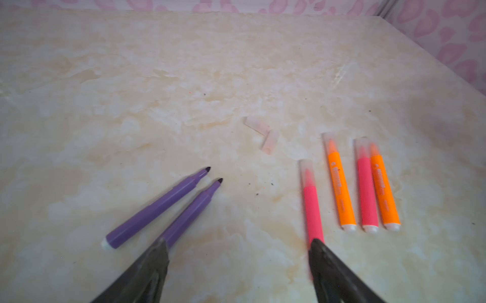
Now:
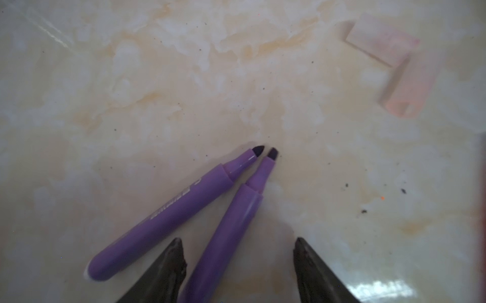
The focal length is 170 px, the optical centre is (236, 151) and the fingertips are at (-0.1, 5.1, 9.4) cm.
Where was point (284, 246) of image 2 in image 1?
[222, 215]
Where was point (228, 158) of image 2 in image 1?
[193, 174]
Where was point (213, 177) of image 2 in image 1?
[185, 183]
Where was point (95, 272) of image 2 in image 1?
[110, 241]
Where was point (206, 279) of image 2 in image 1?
[172, 236]
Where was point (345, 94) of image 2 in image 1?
[246, 145]
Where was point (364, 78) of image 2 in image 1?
[253, 139]
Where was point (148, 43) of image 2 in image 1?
[144, 118]
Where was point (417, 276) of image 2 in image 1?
[279, 219]
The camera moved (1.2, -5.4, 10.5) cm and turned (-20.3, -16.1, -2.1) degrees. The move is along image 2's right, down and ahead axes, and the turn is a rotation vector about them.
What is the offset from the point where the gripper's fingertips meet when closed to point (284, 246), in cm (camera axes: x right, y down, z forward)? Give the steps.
Same point in image 1: (222, 215)
Lens distortion: small
Corrected for the turn = (222, 215) rotated by (20.3, 16.1, 2.1) degrees = (269, 152)
Shift in y = 152 - 246 = -94 px
Pixels from centre = 152 - 151 = 1 px
Depth = (focal length × move down - pixels from centre × move ahead) / shift = (170 × (-5.4) - 1 × 10.5) / (-94) = (-918 - 10.5) / (-94) = -928.5 / (-94) = 9.9 cm
Right of the camera ≈ 2.8 cm
Down from the camera ≈ 5.2 cm
Offset = (right, down, depth) - fingertips = (2.8, 5.2, 9.9) - (-0.1, 5.1, 9.4) = (2.9, 0.1, 0.5) cm
If I closed now, would that point be between the fingertips? maybe
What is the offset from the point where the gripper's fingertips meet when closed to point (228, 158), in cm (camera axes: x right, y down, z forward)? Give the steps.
Same point in image 1: (193, 174)
Lens distortion: small
Corrected for the turn = (193, 174) rotated by (20.3, 16.1, 2.1) degrees = (242, 112)
Shift in y = 112 - 158 = -46 px
Pixels from centre = 112 - 151 = -39 px
Depth = (focal length × move down - pixels from centre × move ahead) / shift = (170 × (-5.4) - (-39) × 10.5) / (-46) = (-918 - (-409.5)) / (-46) = -508.5 / (-46) = 11.1 cm
Right of the camera = (x - centre x) × depth / focal length = (228 - 236) × 11.1 / 170 = -0.5 cm
Down from the camera = (y - centre y) × depth / focal length = (158 - 151) × 11.1 / 170 = 0.5 cm
Offset = (right, down, depth) - fingertips = (-0.5, 0.5, 11.1) - (-0.1, 5.1, 9.4) = (-0.4, -4.6, 1.7) cm
If I closed now, would that point be between the fingertips? no
